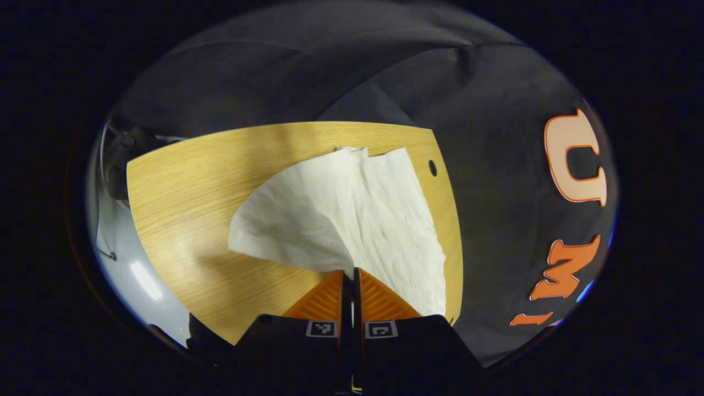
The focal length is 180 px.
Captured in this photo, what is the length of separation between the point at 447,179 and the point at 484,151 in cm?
18.5

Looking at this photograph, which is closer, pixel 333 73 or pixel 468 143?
pixel 333 73

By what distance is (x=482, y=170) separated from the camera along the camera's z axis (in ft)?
1.507

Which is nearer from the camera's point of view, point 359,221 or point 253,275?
point 253,275

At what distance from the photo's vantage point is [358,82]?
42.4 centimetres

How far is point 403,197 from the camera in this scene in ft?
1.154

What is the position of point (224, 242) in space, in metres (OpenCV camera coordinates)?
(-0.128, 0.046, 0.140)

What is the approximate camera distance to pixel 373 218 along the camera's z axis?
0.943ft

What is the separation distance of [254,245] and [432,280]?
0.443 meters

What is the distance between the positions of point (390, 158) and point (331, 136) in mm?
138

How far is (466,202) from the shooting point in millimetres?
548

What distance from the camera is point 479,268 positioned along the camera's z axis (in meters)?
0.552

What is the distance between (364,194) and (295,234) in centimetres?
13.9

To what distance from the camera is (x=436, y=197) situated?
47.3 centimetres

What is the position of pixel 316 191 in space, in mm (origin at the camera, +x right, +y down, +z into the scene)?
(-44, -15, 216)

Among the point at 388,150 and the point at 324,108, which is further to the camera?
the point at 324,108

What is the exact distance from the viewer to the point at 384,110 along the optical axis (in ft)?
1.766

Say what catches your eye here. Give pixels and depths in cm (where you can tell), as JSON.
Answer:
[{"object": "white trousers", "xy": [352, 215], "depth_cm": 25.5}, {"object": "wooden table", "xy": [182, 219]}]
